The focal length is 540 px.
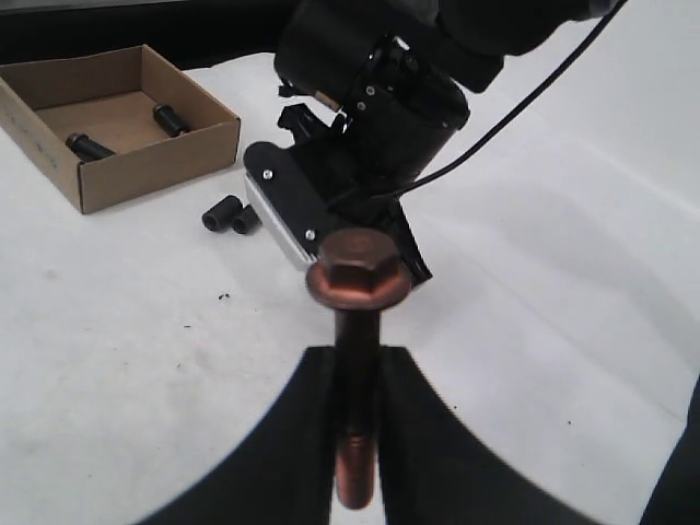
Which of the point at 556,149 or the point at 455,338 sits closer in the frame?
the point at 455,338

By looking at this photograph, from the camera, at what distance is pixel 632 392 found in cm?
42.5

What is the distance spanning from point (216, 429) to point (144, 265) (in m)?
0.141

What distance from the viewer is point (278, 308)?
1.305 feet

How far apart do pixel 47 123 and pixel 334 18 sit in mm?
340

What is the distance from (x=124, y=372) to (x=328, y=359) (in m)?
0.267

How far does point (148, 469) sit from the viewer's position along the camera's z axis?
294 millimetres

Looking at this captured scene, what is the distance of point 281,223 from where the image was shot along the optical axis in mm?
291

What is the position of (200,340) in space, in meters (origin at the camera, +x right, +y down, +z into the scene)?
(-0.100, 0.068, 0.362)

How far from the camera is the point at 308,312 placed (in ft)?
1.323

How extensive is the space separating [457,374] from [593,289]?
0.196 metres

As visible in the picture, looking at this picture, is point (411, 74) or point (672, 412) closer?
point (411, 74)

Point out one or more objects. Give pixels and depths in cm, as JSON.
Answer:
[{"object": "cardboard box", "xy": [165, 164], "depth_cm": 45.0}, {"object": "copper bolt", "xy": [358, 272], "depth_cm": 9.8}]

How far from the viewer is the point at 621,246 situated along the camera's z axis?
0.577 m

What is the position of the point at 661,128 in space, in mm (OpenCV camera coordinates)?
(378, -135, 664)

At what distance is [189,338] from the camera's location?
14.21 inches

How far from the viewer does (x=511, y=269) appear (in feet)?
1.643

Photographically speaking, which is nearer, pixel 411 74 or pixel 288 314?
pixel 411 74
